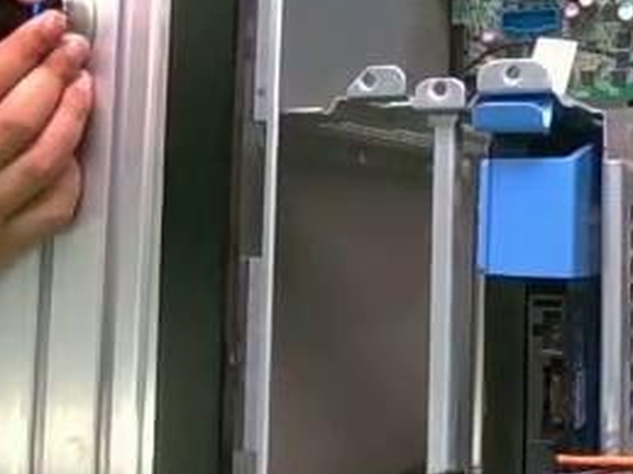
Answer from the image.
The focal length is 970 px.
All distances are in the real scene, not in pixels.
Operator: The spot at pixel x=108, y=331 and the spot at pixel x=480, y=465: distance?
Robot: About 11.5in.
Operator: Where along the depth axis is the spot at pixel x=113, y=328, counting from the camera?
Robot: About 18.8in.
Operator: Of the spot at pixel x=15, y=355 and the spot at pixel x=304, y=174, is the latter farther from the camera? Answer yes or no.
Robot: No.
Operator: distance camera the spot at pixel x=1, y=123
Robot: About 17.7in.
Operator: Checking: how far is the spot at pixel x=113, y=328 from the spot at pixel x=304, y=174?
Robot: About 8.7in.
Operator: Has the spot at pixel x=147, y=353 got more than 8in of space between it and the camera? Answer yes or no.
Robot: Yes.
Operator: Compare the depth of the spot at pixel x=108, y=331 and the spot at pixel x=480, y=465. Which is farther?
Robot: The spot at pixel x=108, y=331.
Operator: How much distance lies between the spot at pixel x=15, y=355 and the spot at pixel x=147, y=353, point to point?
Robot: About 3.1in.
